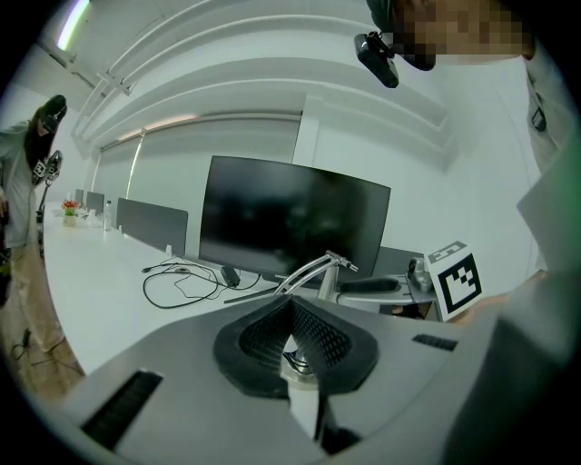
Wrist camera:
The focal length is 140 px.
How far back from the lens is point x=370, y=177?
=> 62 cm
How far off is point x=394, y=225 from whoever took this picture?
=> 63 cm
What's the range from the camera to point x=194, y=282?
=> 45 cm
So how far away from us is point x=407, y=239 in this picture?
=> 63 cm
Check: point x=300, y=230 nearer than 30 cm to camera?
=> No
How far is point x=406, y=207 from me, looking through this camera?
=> 62 cm
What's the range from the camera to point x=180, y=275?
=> 46 cm
